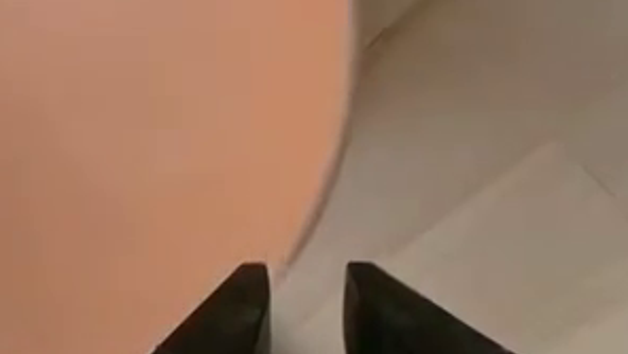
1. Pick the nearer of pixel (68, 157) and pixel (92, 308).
That would be pixel (92, 308).
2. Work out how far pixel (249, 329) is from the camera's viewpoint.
Its depth is about 78mm.
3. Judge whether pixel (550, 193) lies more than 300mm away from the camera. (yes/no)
no
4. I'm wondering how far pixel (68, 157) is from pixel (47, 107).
Somewhere around 14mm.
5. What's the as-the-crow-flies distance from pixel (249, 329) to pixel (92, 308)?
roughly 69mm
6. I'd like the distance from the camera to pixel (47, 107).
I'd say 162mm.
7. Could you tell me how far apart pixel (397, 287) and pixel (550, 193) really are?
Around 85mm.
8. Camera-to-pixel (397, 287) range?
It's about 95mm away.
